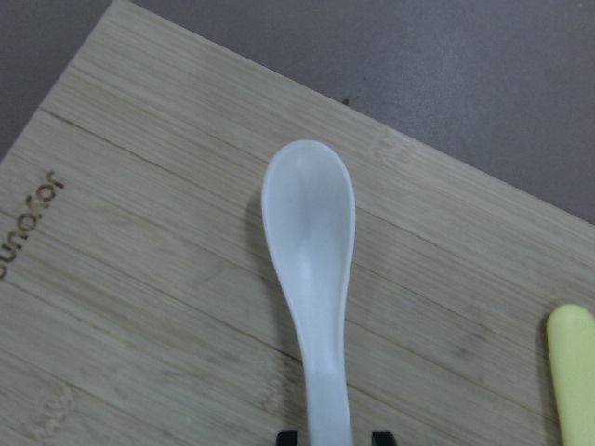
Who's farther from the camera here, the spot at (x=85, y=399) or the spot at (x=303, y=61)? It would be the spot at (x=303, y=61).
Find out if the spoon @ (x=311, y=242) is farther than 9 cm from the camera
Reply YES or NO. YES
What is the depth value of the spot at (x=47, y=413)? Looks like 16.0 cm.
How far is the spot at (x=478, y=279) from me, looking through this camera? 18.4 cm from the camera.
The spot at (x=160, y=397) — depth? Roughly 16.4 cm.
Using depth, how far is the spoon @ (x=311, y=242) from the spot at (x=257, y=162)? Estimated: 4.5 cm.
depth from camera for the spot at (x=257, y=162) The depth is 18.7 cm.
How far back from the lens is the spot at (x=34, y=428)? Maybe 15.8 cm.
